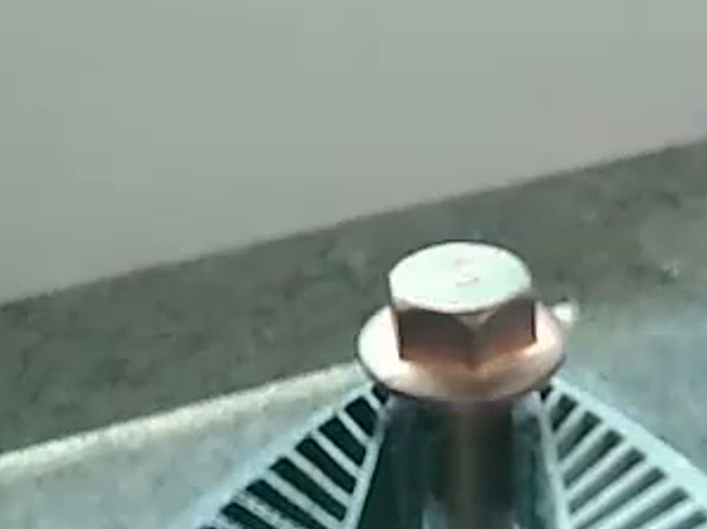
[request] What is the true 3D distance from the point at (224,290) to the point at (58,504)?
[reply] 12.6 cm.
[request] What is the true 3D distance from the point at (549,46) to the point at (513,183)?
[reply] 7.7 cm.
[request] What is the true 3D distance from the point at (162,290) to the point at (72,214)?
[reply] 5.2 cm.
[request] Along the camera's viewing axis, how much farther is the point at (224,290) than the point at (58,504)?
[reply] 8.8 cm.
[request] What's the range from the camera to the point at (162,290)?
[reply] 51.0 cm.
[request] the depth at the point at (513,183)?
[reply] 54.9 cm.
